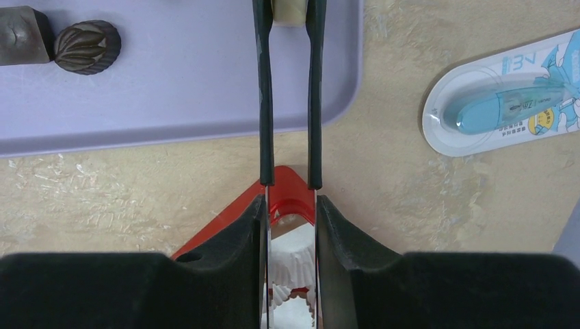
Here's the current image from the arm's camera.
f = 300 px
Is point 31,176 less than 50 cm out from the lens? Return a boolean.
True
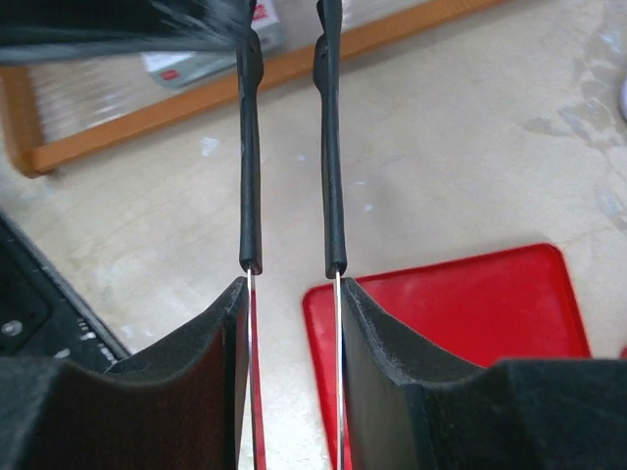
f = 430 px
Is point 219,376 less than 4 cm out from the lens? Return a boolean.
False
